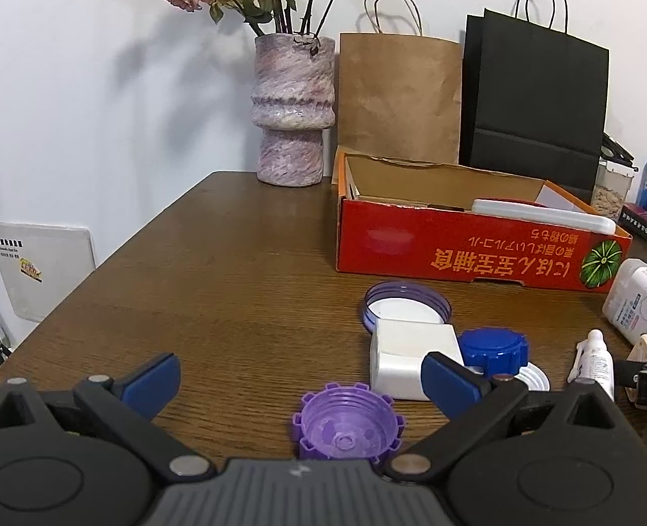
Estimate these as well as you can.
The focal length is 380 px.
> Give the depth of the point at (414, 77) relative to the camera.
536 mm.
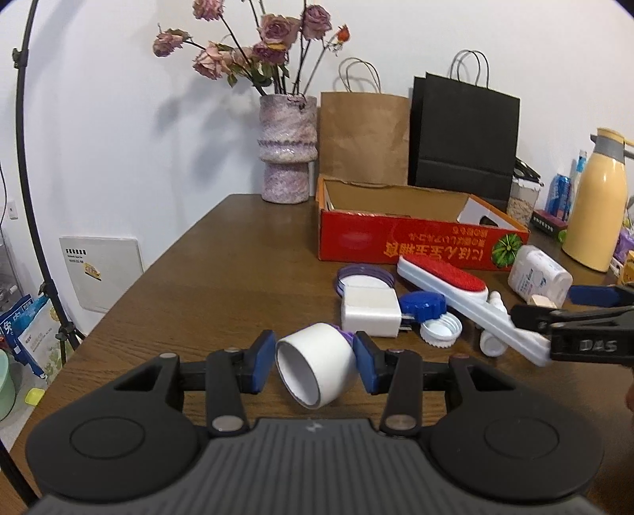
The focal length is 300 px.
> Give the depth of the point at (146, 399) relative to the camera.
62 mm.
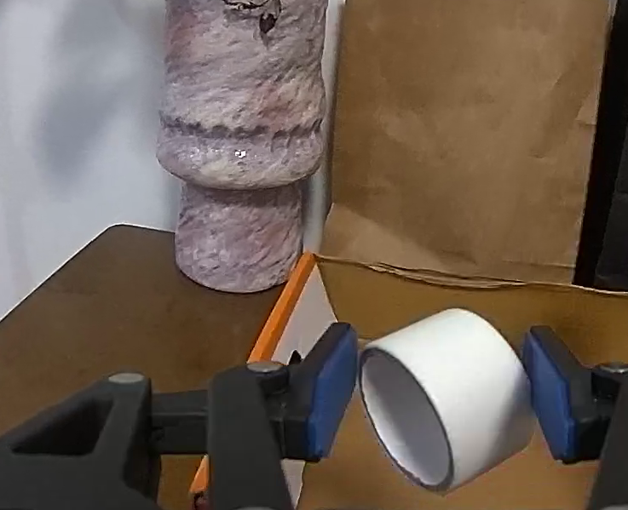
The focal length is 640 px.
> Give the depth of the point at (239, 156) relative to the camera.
441 mm.
